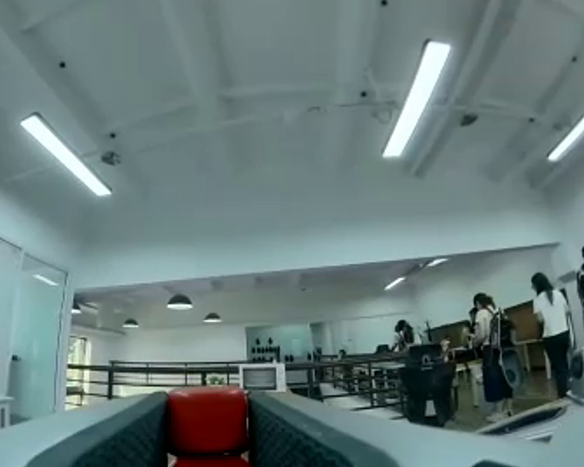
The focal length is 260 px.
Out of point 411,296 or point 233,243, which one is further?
point 411,296

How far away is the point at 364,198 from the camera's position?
12.823ft

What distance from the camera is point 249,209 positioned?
3693 millimetres

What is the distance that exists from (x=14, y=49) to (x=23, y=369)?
12.327ft

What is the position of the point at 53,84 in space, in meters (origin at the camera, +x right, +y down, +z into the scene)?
(-2.117, -1.566, 1.708)

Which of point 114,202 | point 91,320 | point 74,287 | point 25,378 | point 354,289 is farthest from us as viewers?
point 354,289

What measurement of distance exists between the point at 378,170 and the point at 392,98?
1190 millimetres

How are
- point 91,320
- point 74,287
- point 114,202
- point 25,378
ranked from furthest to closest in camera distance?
1. point 91,320
2. point 114,202
3. point 74,287
4. point 25,378

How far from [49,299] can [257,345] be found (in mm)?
3871

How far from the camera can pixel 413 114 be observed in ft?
7.384

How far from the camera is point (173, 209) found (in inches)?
141.99

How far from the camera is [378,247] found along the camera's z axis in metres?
3.621

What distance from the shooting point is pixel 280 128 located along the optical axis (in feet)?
10.957

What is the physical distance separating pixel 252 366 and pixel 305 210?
7.197ft

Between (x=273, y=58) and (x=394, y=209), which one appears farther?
(x=394, y=209)

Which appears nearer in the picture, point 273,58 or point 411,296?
point 273,58

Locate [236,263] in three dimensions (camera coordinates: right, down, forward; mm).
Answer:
(-696, 381, 3355)

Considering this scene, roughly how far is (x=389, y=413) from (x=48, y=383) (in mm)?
4640

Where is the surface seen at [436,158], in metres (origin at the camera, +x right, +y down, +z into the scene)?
(2.093, -1.079, 3.827)

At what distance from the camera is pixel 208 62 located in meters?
2.357

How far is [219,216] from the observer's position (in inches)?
142.24

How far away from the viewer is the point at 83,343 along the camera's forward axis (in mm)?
3868

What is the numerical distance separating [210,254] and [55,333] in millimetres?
2497
